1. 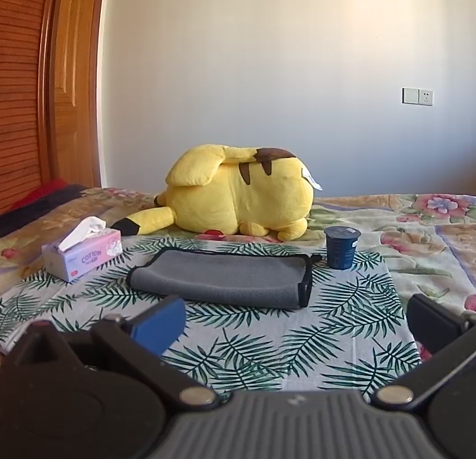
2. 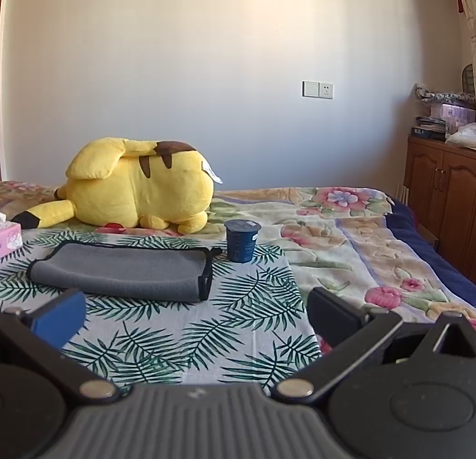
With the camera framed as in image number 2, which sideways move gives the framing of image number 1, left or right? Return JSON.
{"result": "left"}
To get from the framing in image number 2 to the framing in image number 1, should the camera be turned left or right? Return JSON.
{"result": "left"}
